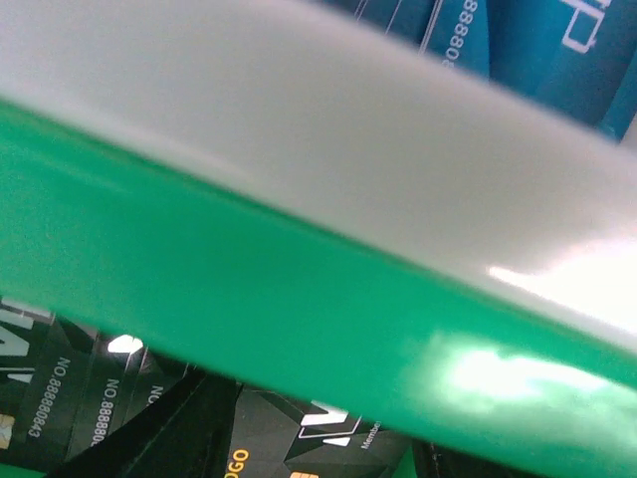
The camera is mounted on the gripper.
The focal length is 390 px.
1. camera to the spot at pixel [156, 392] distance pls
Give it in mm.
Estimated at 100 mm.
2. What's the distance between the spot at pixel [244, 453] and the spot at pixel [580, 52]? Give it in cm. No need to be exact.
Somewhere around 12 cm.
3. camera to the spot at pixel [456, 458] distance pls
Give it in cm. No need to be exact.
It's 6 cm away.
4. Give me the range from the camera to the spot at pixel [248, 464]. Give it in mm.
I'd say 107 mm.
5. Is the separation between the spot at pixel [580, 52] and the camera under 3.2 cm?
no
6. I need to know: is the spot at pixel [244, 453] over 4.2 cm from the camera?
yes
